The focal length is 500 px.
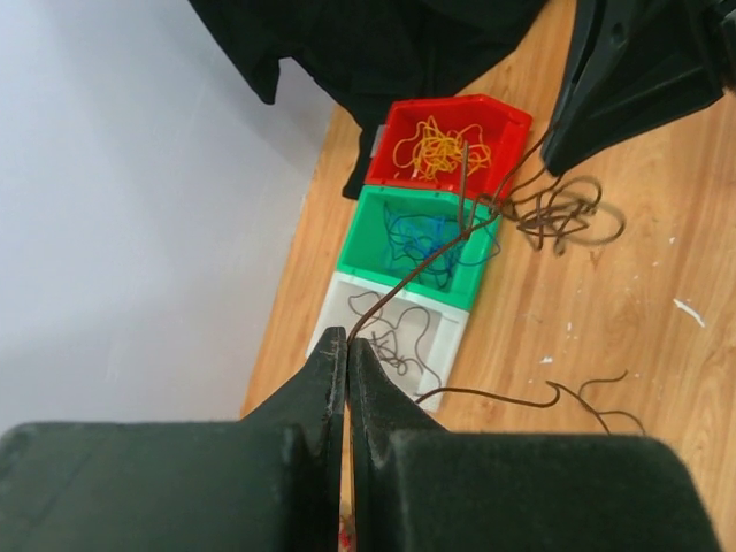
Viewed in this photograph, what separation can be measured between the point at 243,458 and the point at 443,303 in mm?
540

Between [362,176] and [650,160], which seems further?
[362,176]

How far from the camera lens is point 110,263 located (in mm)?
648

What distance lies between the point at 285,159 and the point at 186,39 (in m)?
0.229

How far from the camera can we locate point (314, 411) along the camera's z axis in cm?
8.5

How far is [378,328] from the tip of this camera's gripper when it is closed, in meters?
0.533

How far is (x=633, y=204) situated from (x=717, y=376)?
182 millimetres

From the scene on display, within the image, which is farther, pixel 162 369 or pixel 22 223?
pixel 162 369

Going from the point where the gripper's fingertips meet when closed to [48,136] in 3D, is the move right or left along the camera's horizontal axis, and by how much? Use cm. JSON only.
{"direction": "left", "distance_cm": 37.7}

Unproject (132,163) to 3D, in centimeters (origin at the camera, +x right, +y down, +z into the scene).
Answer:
(-31.5, -15.0, 65.1)

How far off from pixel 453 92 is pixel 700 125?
31.4 centimetres

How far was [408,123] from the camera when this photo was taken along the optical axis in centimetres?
68.0

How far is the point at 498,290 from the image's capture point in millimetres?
585

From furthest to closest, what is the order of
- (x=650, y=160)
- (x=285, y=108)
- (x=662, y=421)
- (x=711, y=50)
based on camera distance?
(x=285, y=108), (x=650, y=160), (x=662, y=421), (x=711, y=50)

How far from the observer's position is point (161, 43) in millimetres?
657

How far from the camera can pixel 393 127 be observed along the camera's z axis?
667 millimetres

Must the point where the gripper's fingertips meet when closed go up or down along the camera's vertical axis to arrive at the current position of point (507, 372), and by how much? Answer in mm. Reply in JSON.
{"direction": "down", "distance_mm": 86}

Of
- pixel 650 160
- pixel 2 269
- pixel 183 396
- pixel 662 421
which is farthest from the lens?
pixel 183 396

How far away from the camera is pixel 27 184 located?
56.7cm

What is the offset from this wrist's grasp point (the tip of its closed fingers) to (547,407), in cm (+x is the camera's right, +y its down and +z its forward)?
(19.1, 11.5, 36.5)

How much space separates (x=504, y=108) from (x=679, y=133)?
17.9cm

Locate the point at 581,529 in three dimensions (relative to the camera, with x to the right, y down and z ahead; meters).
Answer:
(0.013, 0.016, 0.031)

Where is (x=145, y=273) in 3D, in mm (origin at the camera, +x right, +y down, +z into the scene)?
(-313, -4, 684)

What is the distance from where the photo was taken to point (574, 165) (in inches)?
10.40

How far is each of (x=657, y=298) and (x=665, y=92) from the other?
30.1 centimetres

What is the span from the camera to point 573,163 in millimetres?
264

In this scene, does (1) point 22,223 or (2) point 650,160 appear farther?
(1) point 22,223
